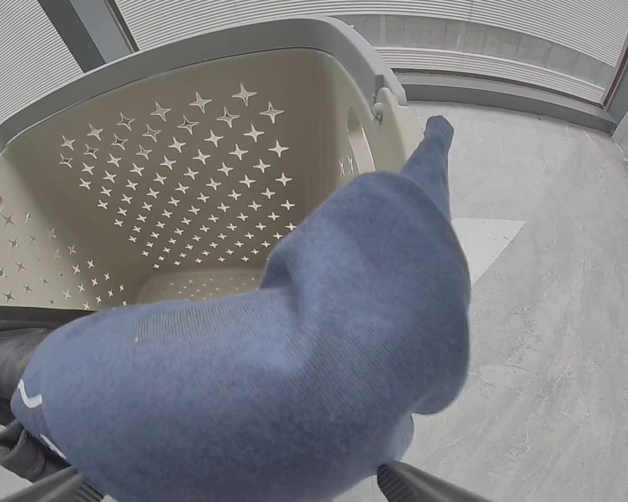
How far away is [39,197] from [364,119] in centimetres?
35.7

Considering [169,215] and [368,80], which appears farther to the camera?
[169,215]

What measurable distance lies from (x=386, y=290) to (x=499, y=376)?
44.6 cm

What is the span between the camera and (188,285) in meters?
0.452

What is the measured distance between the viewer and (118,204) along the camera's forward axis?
329 millimetres

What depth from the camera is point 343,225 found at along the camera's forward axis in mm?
72

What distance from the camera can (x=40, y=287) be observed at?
0.253 m

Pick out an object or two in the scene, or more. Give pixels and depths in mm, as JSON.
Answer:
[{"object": "blue garment", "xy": [258, 378], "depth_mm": 51}]

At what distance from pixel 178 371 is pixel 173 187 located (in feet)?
1.040

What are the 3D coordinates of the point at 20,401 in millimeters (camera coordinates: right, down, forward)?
(-94, 46, 55)

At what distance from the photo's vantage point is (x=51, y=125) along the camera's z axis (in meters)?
0.222

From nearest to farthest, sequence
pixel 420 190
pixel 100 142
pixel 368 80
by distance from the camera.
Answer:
pixel 420 190 → pixel 368 80 → pixel 100 142

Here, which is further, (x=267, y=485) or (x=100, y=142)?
(x=100, y=142)

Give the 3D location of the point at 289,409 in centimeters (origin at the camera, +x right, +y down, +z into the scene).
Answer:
(-0.4, 2.9, 5.0)

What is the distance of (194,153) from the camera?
28.6cm

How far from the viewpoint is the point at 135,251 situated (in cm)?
40.8

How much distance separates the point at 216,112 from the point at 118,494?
0.282 meters

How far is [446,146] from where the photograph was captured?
10.8 cm
